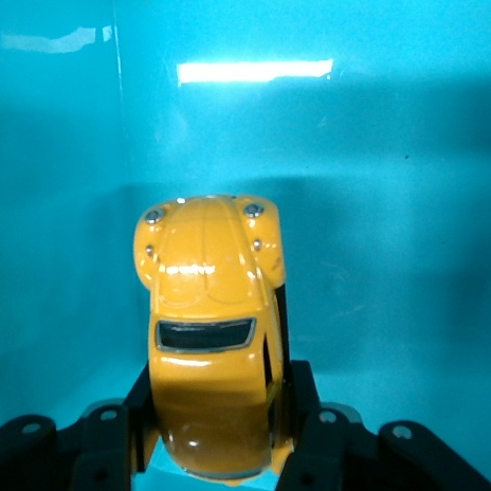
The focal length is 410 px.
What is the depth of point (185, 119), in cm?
19.8
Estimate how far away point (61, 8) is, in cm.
15.4
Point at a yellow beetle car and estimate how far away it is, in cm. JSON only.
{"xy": [206, 252], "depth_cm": 12.4}
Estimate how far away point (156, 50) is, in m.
0.190
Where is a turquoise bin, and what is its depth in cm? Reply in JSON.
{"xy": [410, 120], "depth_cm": 18.1}
